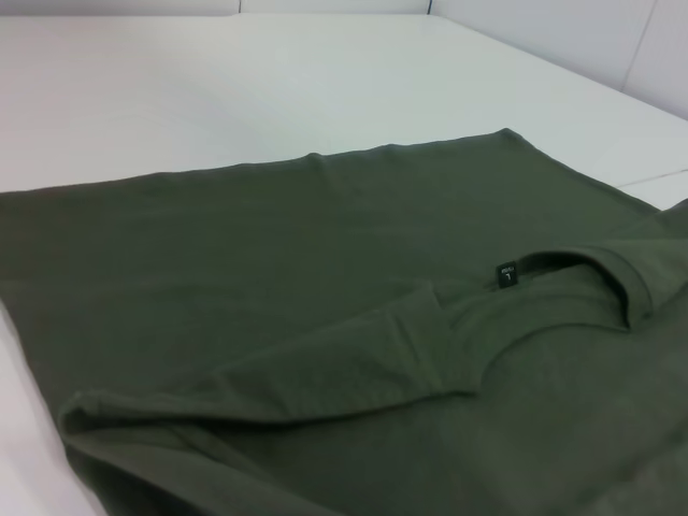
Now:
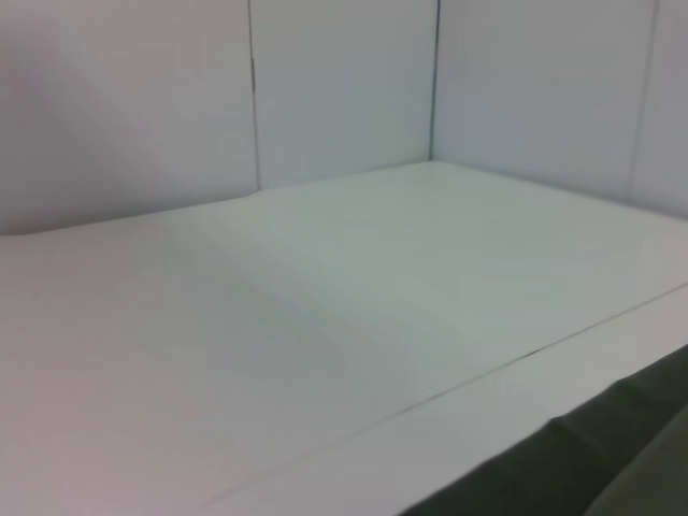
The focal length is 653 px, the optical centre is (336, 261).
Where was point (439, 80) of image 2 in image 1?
out of view
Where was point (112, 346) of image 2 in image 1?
[61, 140]
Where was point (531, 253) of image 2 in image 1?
[518, 123]
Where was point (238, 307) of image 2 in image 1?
[203, 125]
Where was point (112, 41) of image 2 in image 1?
out of view
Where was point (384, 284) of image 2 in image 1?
[362, 128]
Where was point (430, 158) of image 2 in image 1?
[428, 12]
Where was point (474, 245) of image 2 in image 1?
[461, 106]
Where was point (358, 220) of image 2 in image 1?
[343, 61]
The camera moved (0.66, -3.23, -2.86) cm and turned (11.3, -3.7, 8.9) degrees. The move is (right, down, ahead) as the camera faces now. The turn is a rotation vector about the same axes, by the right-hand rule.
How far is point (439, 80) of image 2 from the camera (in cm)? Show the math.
Match in image 1: out of view, so can't triangulate
Depth by eye ≈ 115.4 cm
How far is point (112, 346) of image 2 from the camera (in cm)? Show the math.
Match in image 1: (61, 140)
Lens distortion: small
Corrected for the turn = (61, 140) rotated by (-11.3, 3.7, -8.9) degrees = (107, 310)
Shift in y = 310 − 346 = -36 px
Pixels from centre = 310 − 261 = 49 px
Depth = (focal length × move down − pixels from centre × move ahead) / shift = (653 × (-3.23) − 49 × (-2.86)) / (-36) = (-2109.19 − (-140.14)) / (-36) = -1969.05 / (-36) = 54.7 cm
